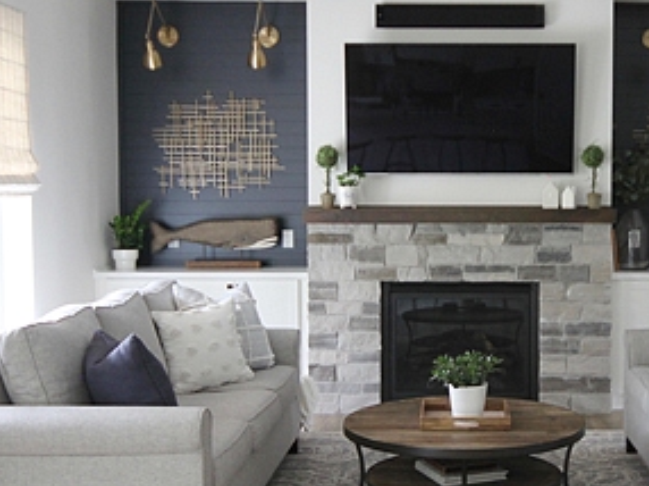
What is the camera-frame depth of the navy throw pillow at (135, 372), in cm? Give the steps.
Edges: (82, 376), (169, 377)
True size across the line of sight ~ 29.9 cm
Apparent size = sqrt((169 - 82)**2 + (377 - 376)**2) = 87 px
Focal length ~ 930 px
Depth = focal length * true size / apparent size = 930 * 29.9 / 87 = 319.6 cm
